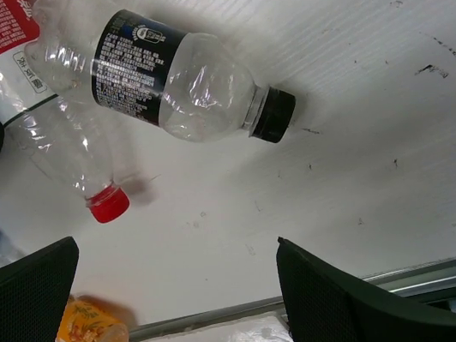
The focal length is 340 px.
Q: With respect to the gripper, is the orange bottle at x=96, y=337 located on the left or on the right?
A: left
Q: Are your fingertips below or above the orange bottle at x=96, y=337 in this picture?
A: above
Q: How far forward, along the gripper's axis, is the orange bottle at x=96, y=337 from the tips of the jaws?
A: 0.042 meters
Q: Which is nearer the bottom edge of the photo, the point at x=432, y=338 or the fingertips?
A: the point at x=432, y=338
